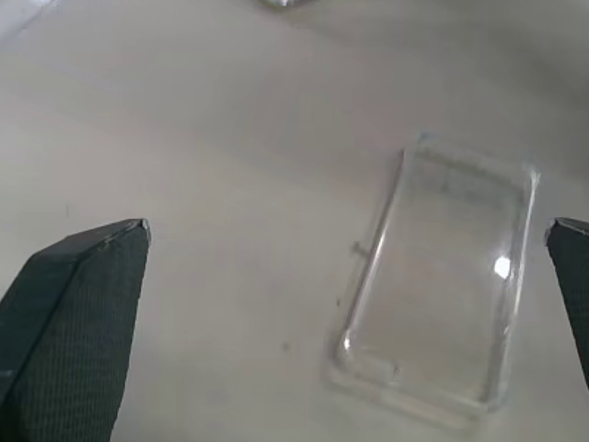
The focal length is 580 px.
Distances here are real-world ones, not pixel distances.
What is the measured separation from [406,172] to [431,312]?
6.6cm

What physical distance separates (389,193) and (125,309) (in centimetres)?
16.8

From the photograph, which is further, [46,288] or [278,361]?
[278,361]

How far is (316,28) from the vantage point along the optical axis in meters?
0.305

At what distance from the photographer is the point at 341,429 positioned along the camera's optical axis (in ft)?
0.597

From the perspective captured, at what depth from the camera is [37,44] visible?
0.281 metres

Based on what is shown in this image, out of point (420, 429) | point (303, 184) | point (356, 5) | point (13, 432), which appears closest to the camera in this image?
point (13, 432)

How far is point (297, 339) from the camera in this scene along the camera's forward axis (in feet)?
0.655

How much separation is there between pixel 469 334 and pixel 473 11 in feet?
0.669

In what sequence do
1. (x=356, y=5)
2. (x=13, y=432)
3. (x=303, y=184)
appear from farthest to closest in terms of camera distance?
1. (x=356, y=5)
2. (x=303, y=184)
3. (x=13, y=432)

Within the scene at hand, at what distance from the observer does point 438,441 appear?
0.599 ft

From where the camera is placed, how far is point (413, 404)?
0.190m

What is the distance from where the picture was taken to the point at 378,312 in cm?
20.9

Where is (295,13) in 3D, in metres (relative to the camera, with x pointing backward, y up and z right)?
(-0.312, 0.112, 0.001)

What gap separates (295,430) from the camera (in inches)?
7.06

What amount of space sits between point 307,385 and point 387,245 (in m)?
0.066

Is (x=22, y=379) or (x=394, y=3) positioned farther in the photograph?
(x=394, y=3)

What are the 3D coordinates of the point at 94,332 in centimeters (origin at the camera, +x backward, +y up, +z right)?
(-7.6, -1.5, -2.6)

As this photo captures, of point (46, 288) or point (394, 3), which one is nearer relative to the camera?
point (46, 288)

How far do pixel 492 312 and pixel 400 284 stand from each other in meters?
0.035

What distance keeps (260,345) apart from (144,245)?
0.339ft

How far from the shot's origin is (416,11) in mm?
322

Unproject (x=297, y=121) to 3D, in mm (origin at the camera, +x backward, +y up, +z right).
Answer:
(-263, 45, 1)
